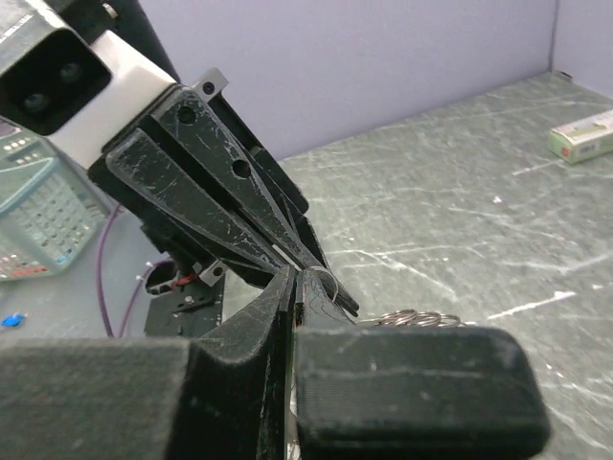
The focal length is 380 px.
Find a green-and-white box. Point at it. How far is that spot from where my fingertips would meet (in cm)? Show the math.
Where the fingertips would meet: at (305, 270), depth ~ 14.9 cm
Green-and-white box: at (584, 139), depth ~ 54.1 cm
Forward = object depth - fingertip depth = 54.1 - 14.9 = 39.2 cm
Right of the fingertips ~ 39.7 cm
Down from the fingertips ~ -14.5 cm
Total distance = sqrt(forward**2 + right**2 + down**2) = sqrt(39.2**2 + 39.7**2 + (-14.5)**2) = 57.6 cm
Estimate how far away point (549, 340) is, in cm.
38.5
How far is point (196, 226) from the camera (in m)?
0.169
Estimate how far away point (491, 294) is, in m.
0.444
